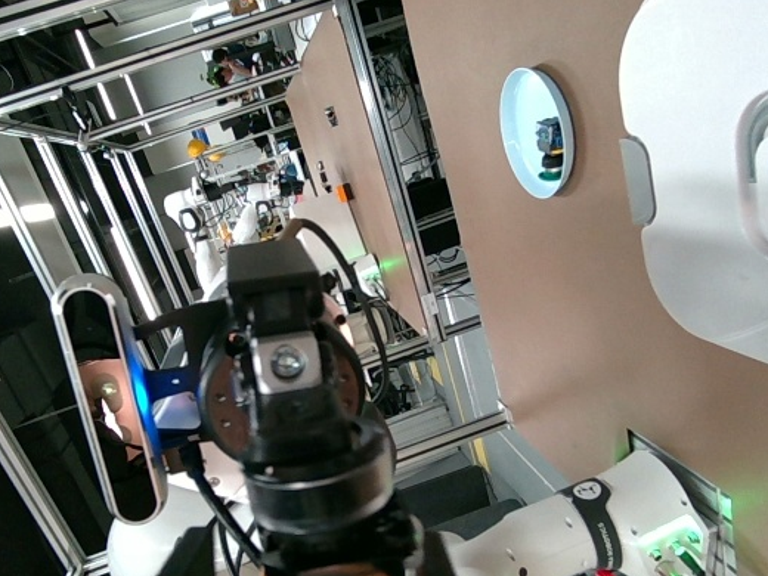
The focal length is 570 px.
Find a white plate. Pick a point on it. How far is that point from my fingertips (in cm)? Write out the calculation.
Where the fingertips would meet: pixel (316, 558), depth ≈ 16.4 cm
White plate: pixel (532, 98), depth ≈ 77.6 cm
Forward = object depth − fingertip depth = 77.6 − 16.4 = 61.2 cm
Right of the fingertips ≈ 25.5 cm
Down from the fingertips ≈ -40.5 cm
Total distance = √(forward² + right² + down²) = √(61.2² + 25.5² + (-40.5)²) = 77.7 cm
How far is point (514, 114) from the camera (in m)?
0.84
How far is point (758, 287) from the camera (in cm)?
33.1
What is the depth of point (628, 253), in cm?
70.8
